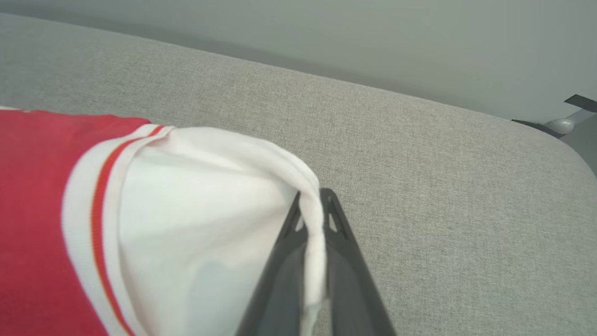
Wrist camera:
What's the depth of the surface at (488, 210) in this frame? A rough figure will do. 212mm
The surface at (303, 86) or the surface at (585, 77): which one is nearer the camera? the surface at (303, 86)
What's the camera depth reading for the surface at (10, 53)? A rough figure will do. 216mm
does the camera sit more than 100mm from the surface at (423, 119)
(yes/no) yes
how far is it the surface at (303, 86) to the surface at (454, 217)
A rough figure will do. 160mm
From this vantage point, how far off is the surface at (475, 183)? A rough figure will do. 220mm
